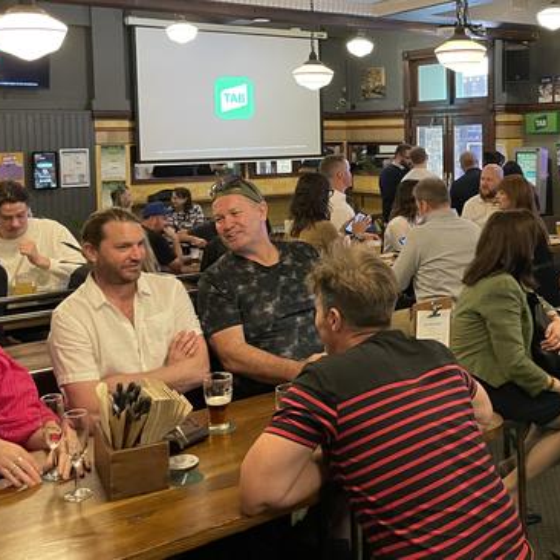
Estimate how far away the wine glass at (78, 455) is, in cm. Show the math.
Edge pixels: (79, 408), (78, 502)
Real size ≈ 21.7 cm
Size in pixels = √((79 - 78)² + (502 - 408)²) = 94 px
Focal length ≈ 900 px
Depth = focal length · real size / size in pixels = 900 · 21.7 / 94 = 207.8 cm
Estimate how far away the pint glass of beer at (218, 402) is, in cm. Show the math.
Edge pixels: (218, 371), (218, 434)
Real size ≈ 17.2 cm
Size in pixels = 434 - 371 = 63 px
Depth = focal length · real size / size in pixels = 900 · 17.2 / 63 = 245.7 cm
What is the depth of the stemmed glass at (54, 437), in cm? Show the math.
Edge pixels: (52, 393), (54, 481)
Real size ≈ 21.7 cm
Size in pixels = √((54 - 52)² + (481 - 393)²) = 88 px
Depth = focal length · real size / size in pixels = 900 · 21.7 / 88 = 221.9 cm
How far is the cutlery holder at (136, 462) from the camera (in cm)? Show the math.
Edge pixels: (94, 466), (169, 466)
Real size ≈ 17.1 cm
Size in pixels = 169 - 94 = 75 px
Depth = focal length · real size / size in pixels = 900 · 17.1 / 75 = 205.2 cm
